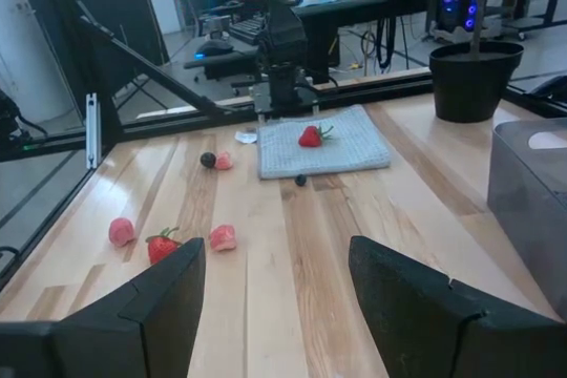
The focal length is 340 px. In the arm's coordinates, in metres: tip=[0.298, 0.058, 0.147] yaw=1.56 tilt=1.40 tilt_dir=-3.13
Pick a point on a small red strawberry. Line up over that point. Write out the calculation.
Small red strawberry: at (162, 247)
Spot straight below the gripper: below the image
Gap right in the image ≈ -0.115 m
Gap up in the image ≈ 0.189 m
Image right, in the arm's axes = (cos(yaw), sin(yaw)) = (cos(1.56), sin(1.56)) = (0.011, 1.000)
Image up, in the arm's axes = (-sin(yaw), cos(yaw)) = (-1.000, 0.011)
Move = gap right × image right + gap up × image up = -0.115 × (0.011, 1.000) + 0.189 × (-1.000, 0.011) = (-0.190, -0.113) m
Target = tip + move = (0.298, 0.058) + (-0.190, -0.113) = (0.108, -0.055) m
Length of the move = √((-0.190)² + (-0.113)²) = 0.221 m
Already lined up (within 0.02 m)? 0.221 ≥ 0.02, so no
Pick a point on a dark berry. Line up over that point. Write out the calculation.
Dark berry: at (208, 159)
Spot straight below the gripper: below the image
Gap right in the image ≈ -0.086 m
Gap up in the image ≈ 0.398 m
Image right, in the arm's axes = (cos(yaw), sin(yaw)) = (cos(1.56), sin(1.56)) = (0.011, 1.000)
Image up, in the arm's axes = (-sin(yaw), cos(yaw)) = (-1.000, 0.011)
Move = gap right × image right + gap up × image up = -0.086 × (0.011, 1.000) + 0.398 × (-1.000, 0.011) = (-0.399, -0.082) m
Target = tip + move = (0.298, 0.058) + (-0.399, -0.082) = (-0.101, -0.024) m
Length of the move = √((-0.399)² + (-0.082)²) = 0.407 m
Already lined up (within 0.02 m)? 0.407 ≥ 0.02, so no
